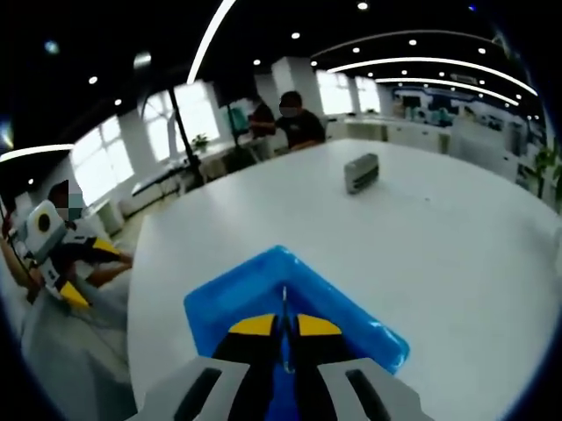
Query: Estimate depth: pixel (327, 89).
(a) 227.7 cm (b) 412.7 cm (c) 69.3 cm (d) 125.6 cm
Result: (b)
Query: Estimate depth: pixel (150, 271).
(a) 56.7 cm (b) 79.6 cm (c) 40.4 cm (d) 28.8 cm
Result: (d)
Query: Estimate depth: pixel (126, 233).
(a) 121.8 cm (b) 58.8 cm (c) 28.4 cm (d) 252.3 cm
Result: (d)
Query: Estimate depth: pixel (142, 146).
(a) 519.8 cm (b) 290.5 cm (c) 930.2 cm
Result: (b)
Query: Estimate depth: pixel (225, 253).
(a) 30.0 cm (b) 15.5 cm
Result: (a)
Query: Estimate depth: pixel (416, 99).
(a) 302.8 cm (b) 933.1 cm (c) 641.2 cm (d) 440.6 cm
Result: (a)
